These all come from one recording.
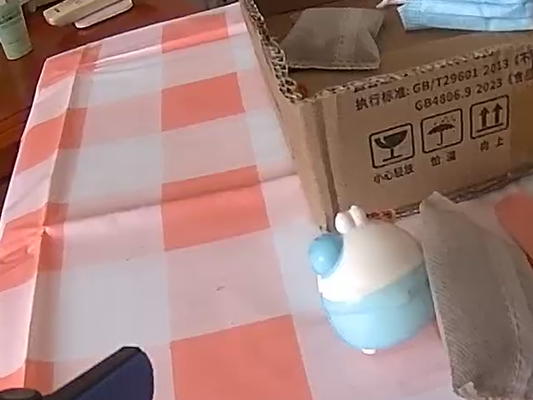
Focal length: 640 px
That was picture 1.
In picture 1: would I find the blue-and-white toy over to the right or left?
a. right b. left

a.

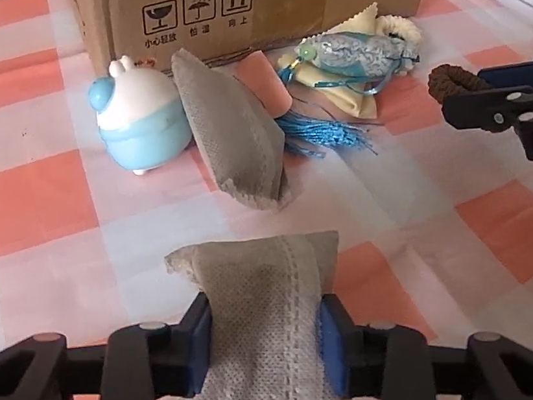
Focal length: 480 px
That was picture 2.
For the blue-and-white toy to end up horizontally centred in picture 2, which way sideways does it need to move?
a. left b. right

b.

